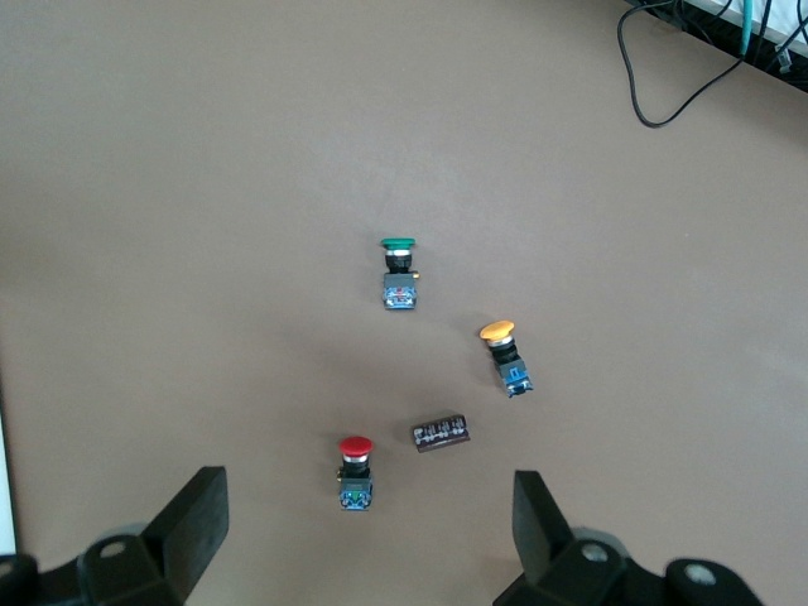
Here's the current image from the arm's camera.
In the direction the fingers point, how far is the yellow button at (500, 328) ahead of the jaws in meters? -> 0.368
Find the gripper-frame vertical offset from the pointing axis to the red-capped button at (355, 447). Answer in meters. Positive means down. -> 0.146
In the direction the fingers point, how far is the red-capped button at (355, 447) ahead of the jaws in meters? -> 0.376
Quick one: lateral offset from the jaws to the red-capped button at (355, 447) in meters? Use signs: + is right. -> -0.044
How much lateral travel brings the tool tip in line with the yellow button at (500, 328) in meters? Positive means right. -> 0.116
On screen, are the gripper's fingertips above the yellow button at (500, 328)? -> no
